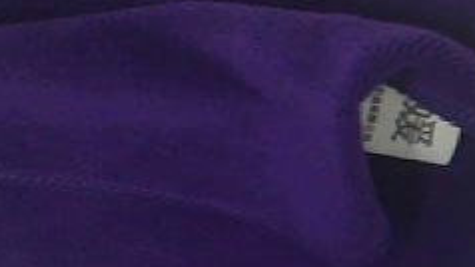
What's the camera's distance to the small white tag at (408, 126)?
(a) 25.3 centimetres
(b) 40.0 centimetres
a
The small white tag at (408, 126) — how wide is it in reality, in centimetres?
1.4 centimetres
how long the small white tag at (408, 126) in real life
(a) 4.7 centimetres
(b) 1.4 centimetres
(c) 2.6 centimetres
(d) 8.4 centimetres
c
